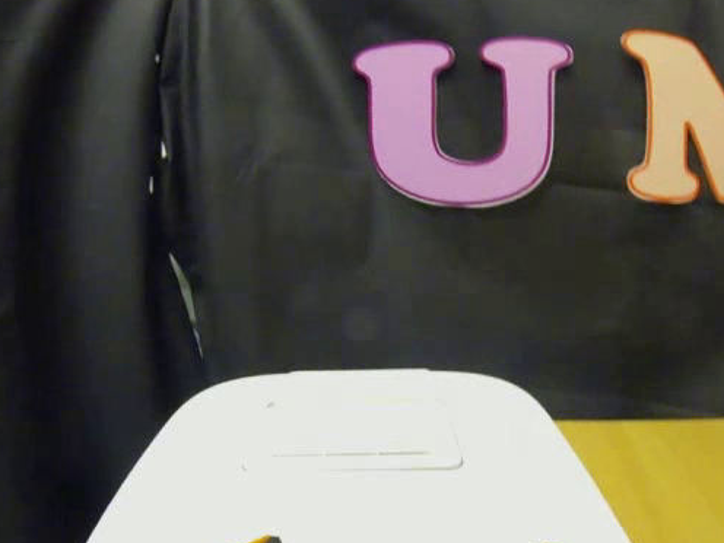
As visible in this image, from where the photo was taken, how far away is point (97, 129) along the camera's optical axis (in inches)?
21.11

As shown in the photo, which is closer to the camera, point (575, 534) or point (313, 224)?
point (575, 534)

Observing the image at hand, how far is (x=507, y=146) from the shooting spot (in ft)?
1.864

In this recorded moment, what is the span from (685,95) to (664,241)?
24.0cm

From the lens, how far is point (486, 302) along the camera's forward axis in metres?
0.613

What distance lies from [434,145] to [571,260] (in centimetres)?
25.0

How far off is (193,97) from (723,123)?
750mm

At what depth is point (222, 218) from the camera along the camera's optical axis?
0.668 meters

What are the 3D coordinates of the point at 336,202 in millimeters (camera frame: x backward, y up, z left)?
(-639, 110, 36)

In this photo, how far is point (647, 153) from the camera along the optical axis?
51.5 centimetres

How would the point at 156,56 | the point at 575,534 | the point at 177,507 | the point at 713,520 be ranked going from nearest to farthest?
the point at 575,534
the point at 177,507
the point at 713,520
the point at 156,56

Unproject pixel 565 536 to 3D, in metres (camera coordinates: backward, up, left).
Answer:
(-0.144, -0.117, -0.081)

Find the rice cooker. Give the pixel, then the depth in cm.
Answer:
(353, 527), 16.3 cm

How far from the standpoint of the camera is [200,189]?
66.0cm

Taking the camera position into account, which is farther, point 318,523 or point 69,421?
point 69,421

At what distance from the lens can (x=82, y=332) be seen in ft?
1.768

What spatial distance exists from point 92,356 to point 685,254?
0.821 meters

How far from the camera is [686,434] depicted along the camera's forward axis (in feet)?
1.436
